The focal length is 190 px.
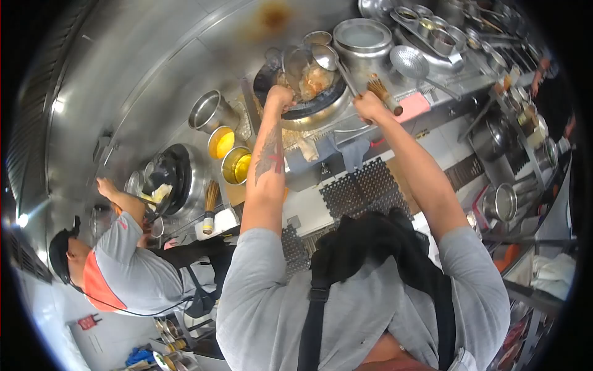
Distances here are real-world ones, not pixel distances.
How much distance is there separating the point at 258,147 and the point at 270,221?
0.166 metres

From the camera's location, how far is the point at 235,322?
183 mm

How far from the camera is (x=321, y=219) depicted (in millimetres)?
1491

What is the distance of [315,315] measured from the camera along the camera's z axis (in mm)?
192

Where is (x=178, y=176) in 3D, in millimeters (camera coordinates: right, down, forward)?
(-711, -98, 993)

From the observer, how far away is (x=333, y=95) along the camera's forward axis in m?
0.768

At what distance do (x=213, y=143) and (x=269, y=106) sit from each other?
0.572 meters

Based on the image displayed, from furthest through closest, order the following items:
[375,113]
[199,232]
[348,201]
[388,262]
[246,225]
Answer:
[348,201], [199,232], [375,113], [246,225], [388,262]

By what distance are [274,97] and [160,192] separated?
38.55 inches

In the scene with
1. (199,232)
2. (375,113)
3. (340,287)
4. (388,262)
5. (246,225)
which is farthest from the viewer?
(199,232)

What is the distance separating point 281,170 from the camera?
16.00 inches

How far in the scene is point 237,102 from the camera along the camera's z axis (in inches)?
39.02

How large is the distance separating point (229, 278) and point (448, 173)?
1727mm

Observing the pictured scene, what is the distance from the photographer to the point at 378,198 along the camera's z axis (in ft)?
4.515

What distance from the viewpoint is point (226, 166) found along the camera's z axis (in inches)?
33.64

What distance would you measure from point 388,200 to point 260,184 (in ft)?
4.098

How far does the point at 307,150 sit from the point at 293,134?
21.3 centimetres

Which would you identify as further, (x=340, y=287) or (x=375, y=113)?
(x=375, y=113)

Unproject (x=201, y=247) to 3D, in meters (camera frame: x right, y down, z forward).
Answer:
(-0.474, 0.279, 0.843)

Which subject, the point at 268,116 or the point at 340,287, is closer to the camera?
the point at 340,287

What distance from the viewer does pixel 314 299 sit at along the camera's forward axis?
21.2 centimetres

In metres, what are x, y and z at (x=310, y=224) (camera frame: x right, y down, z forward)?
(0.117, 0.264, 1.519)
